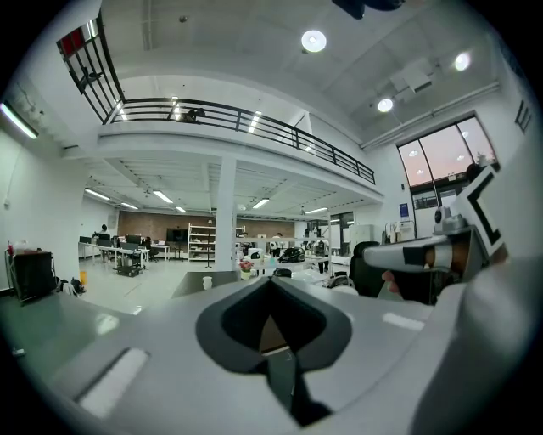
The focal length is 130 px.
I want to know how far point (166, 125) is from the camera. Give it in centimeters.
129.7 cm from the camera.
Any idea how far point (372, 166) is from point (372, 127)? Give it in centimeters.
Looks like 176.4 cm.
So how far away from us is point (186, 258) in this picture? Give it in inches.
Looks like 223.6 in.
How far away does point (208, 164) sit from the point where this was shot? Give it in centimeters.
It's 209.2 cm away.
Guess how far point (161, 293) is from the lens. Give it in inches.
Around 88.3 in.
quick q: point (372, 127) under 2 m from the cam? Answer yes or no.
No.
